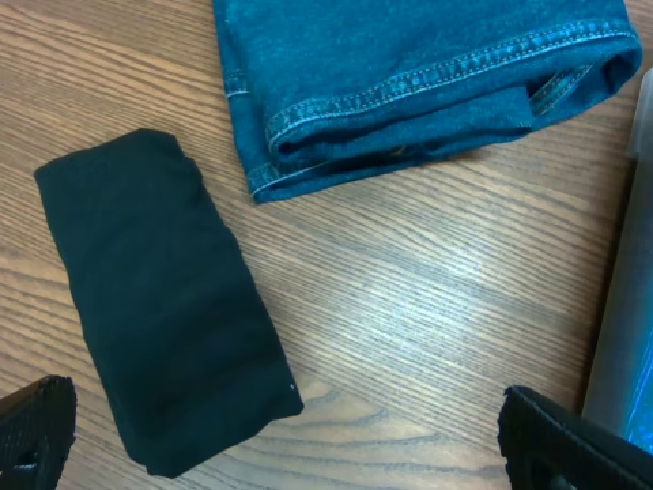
Relative to the camera, the point at (340,364) sits at a depth of 26.3 cm.
From the camera, the point at (290,236) is more distant than the point at (510,437) by 18.2 cm.
From the viewpoint of this photo, the point at (26,38) is 29.9 cm away.
